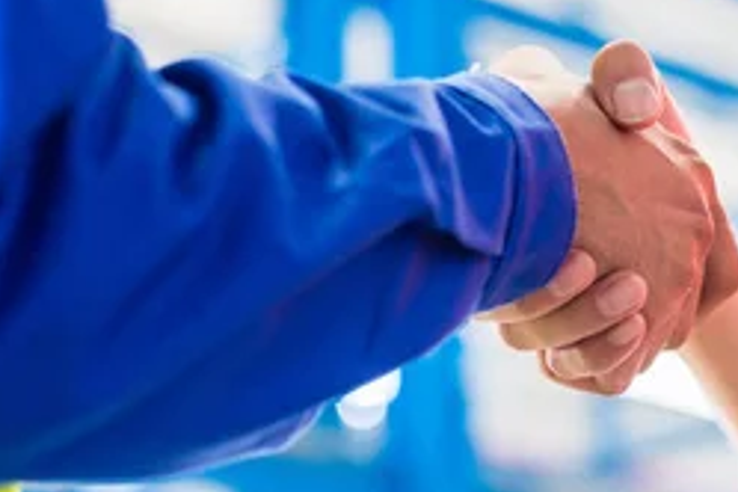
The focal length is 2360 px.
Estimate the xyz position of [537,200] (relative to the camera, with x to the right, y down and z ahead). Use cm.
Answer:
(7, -2, 104)

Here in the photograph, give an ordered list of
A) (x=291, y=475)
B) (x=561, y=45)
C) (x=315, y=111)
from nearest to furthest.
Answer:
1. (x=315, y=111)
2. (x=291, y=475)
3. (x=561, y=45)

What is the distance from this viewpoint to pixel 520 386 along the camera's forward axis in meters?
8.69

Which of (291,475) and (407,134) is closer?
(407,134)

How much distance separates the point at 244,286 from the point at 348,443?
20.0ft

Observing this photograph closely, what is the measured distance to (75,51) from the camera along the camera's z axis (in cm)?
83

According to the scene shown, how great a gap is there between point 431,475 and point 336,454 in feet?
0.95

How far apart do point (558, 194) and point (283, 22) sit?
6.30 meters

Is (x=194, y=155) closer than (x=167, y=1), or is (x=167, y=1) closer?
(x=194, y=155)

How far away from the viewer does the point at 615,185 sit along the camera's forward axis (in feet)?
3.72

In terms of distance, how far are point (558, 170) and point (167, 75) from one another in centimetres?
21

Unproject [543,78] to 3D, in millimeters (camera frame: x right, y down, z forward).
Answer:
(94, -90, 1271)

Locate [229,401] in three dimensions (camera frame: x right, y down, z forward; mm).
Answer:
(-53, 60, 908)

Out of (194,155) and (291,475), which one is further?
(291,475)

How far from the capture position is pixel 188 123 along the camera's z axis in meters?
0.89

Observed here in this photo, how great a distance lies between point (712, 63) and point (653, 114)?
778cm

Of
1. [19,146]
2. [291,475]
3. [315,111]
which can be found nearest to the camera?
[19,146]

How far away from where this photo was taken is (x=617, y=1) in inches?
332

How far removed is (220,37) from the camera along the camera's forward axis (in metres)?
7.72

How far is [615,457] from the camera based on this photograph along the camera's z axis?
8740 mm

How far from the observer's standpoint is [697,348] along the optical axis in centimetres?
136

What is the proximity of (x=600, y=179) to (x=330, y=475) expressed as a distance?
5803 mm

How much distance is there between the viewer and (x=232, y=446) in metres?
0.95
